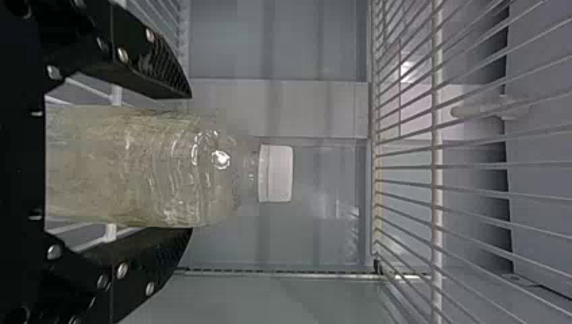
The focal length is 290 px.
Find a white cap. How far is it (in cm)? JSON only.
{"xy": [277, 155], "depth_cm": 15.3}
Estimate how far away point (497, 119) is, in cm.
41.8
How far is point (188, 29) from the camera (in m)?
0.430
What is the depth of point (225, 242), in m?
0.430
